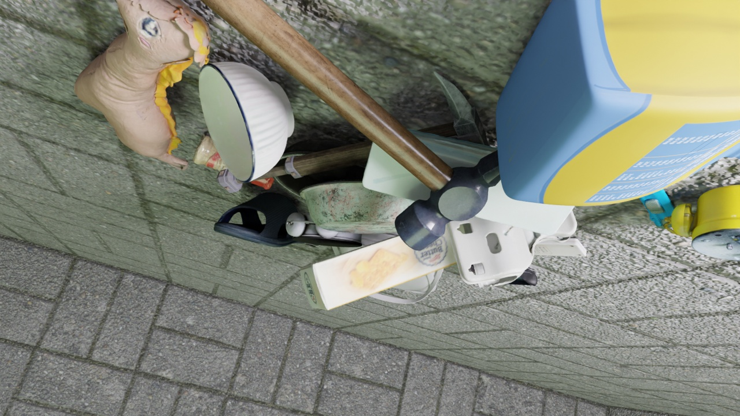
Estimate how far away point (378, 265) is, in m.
0.647
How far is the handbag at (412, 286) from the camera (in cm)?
88.0
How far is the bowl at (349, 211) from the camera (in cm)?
60.9
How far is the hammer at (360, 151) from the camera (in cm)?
56.3
